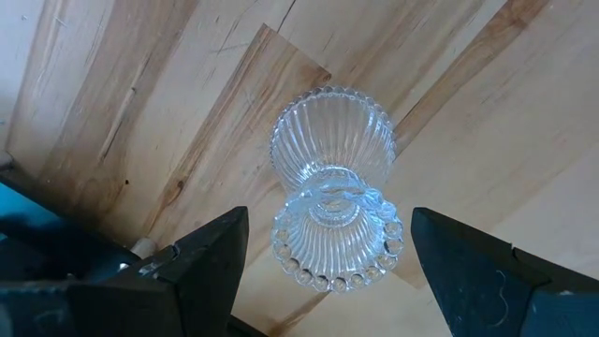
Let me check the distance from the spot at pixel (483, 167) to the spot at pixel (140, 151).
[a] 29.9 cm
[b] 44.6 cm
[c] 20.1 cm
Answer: c
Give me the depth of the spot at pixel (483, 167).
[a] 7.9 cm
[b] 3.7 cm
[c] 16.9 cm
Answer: c
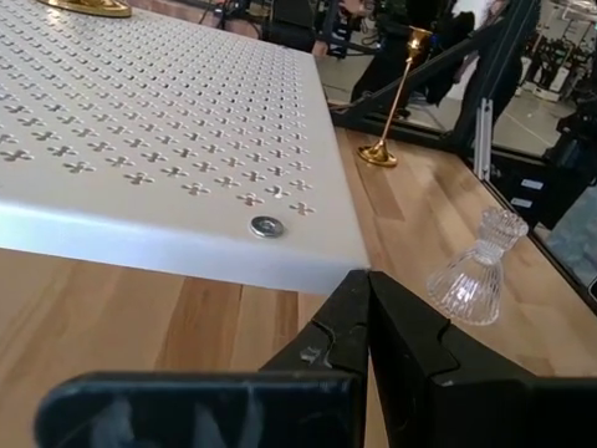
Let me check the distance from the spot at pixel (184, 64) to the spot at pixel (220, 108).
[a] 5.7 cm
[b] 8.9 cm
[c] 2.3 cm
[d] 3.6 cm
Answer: a
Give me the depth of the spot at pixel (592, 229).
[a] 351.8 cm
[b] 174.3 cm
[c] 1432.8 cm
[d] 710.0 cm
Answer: b
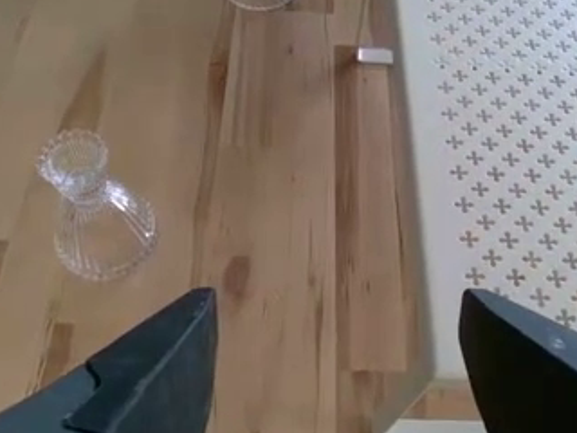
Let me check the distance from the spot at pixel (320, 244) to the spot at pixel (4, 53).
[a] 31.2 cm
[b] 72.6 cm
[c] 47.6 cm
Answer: a
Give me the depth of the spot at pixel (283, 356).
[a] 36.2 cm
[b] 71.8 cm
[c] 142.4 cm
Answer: a
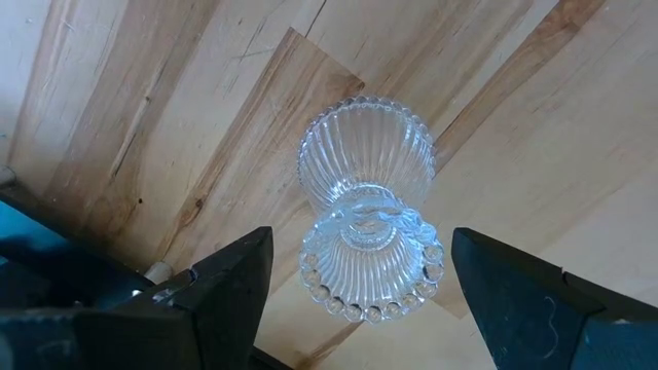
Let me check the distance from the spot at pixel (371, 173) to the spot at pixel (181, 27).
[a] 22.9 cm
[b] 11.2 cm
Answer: b
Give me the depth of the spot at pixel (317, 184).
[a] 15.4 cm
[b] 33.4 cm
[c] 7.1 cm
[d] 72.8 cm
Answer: a
